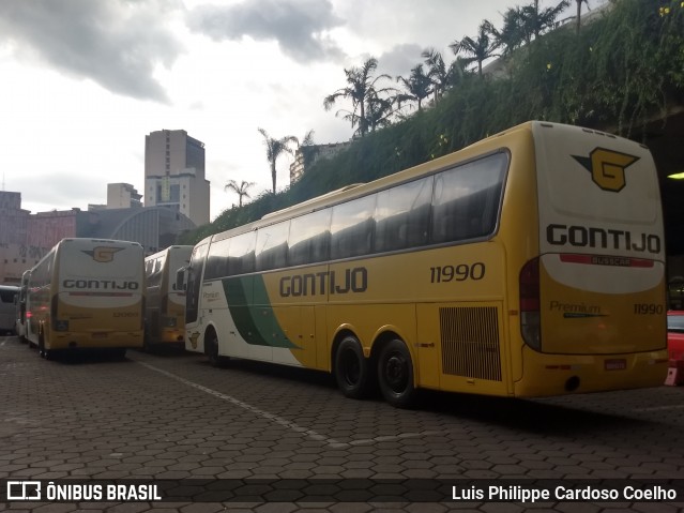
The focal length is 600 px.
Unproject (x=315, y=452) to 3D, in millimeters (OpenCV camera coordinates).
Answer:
(-257, 1876, 5715)

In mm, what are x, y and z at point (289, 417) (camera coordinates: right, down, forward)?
(-672, 2056, 7640)

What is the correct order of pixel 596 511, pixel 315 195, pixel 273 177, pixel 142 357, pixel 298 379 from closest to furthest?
pixel 596 511
pixel 298 379
pixel 142 357
pixel 315 195
pixel 273 177

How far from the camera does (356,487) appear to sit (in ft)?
15.0

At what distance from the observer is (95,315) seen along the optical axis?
1604 centimetres

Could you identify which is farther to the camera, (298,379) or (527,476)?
(298,379)

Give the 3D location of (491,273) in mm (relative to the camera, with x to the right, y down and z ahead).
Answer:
(1656, 189, 6595)

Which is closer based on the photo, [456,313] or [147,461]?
[147,461]

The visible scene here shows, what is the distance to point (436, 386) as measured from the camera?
7357 millimetres

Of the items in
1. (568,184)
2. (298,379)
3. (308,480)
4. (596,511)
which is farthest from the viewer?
(298,379)

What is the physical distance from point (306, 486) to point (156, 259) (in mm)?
17279

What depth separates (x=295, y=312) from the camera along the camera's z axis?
35.4ft

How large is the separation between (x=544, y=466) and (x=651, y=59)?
8339mm

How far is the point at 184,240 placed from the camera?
45270 mm

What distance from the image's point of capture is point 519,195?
6.40m

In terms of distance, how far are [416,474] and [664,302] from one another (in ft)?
13.7

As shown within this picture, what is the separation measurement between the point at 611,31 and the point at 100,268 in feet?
44.5

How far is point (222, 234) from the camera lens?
48.4 feet

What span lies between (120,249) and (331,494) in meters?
14.1

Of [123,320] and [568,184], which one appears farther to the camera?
[123,320]

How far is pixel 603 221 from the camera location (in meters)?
6.74

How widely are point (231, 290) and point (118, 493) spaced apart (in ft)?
30.1

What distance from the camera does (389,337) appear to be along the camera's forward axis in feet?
27.7
